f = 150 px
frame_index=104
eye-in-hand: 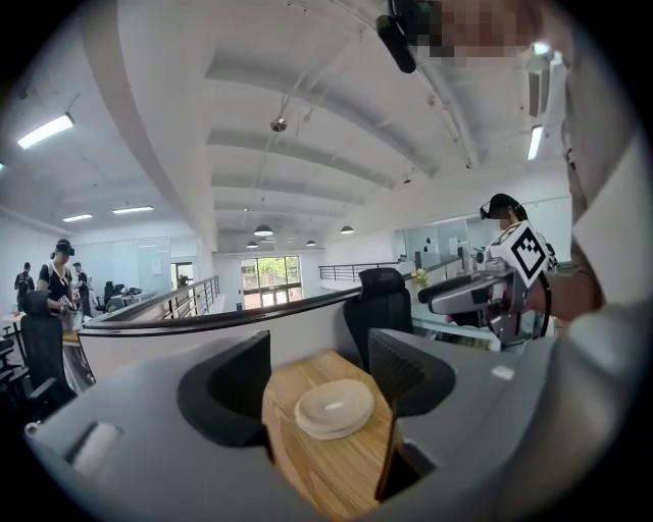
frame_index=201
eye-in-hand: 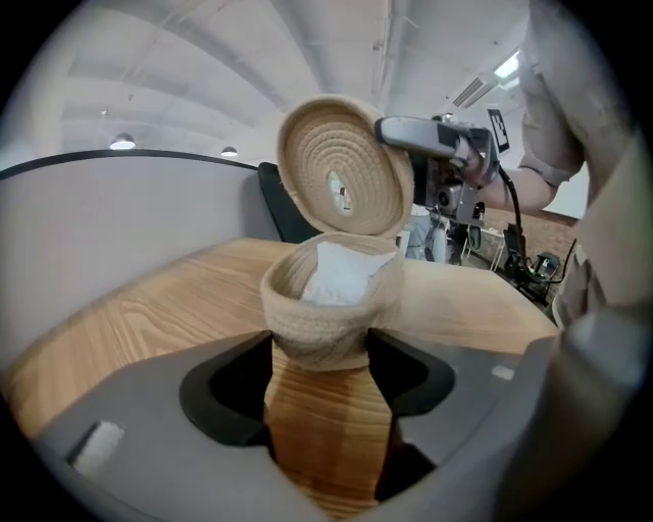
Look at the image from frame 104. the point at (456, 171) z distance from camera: 11.2 ft
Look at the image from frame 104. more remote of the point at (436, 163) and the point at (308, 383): the point at (436, 163)
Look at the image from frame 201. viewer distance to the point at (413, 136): 0.3 ft
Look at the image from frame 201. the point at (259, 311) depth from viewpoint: 0.6 ft
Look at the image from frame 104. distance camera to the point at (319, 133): 8.8 ft
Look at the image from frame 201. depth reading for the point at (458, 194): 0.5 ft
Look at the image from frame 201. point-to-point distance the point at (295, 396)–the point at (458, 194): 0.9 ft
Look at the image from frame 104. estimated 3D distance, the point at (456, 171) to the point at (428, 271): 14.6 ft
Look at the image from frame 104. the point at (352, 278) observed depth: 20.2 ft
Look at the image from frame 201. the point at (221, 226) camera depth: 1.4 ft
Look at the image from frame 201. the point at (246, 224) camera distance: 1.8 ft
